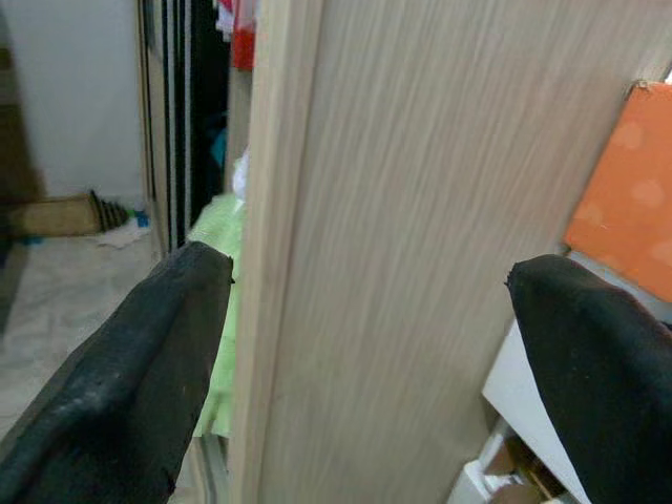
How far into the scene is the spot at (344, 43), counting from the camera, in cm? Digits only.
21.2
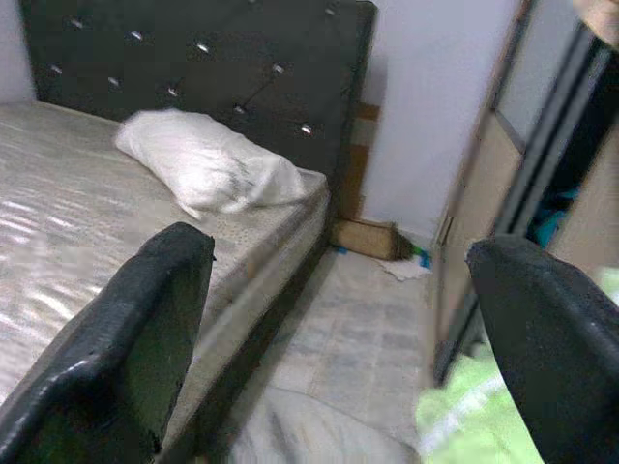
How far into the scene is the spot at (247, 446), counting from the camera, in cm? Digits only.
88.3
